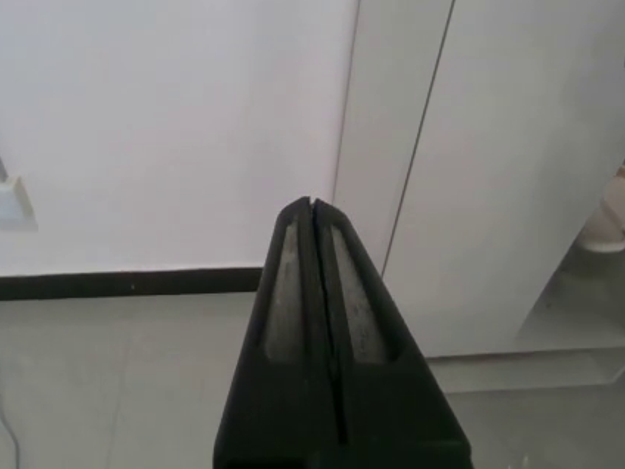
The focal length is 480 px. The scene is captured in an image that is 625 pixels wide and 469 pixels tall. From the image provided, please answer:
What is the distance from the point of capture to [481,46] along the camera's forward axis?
0.309 metres

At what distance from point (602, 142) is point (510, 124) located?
85 mm

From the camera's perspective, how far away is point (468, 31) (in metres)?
0.301

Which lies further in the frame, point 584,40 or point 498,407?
point 498,407

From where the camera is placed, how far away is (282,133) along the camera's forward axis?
56.4cm

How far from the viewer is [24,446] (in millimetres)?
551

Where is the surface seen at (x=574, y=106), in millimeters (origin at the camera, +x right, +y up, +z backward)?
(183, 90, -358)

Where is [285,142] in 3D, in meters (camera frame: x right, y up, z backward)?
(-0.034, 0.109, -0.572)

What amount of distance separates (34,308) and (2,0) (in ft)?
1.368

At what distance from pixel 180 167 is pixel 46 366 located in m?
0.324

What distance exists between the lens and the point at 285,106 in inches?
21.31

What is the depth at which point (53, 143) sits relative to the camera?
0.524 m

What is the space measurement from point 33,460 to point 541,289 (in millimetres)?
603

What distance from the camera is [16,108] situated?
1.611 ft

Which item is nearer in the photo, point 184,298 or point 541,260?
point 541,260

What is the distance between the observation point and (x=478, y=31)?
302mm

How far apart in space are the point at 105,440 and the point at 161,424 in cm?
6.8

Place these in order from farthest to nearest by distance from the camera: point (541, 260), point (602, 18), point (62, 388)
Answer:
point (62, 388)
point (541, 260)
point (602, 18)

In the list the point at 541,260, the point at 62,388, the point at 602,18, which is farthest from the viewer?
the point at 62,388

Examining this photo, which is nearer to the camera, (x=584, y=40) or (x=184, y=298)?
(x=584, y=40)

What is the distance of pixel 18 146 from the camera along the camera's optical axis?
20.40 inches

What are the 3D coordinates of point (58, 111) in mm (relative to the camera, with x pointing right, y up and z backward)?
(-275, 133, -501)

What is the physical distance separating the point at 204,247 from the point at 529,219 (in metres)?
0.408
